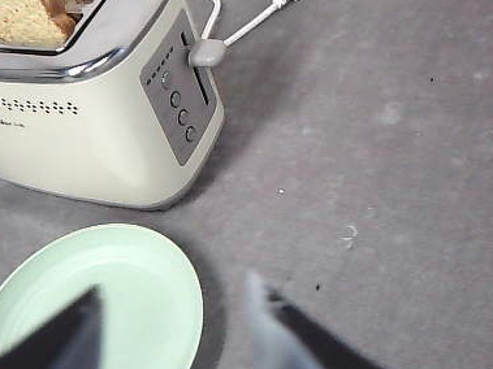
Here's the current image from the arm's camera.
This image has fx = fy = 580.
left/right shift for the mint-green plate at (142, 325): 3.0 cm left
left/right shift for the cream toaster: 7.7 cm left
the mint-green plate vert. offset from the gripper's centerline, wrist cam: 19.9 cm down
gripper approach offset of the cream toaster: 30.8 cm
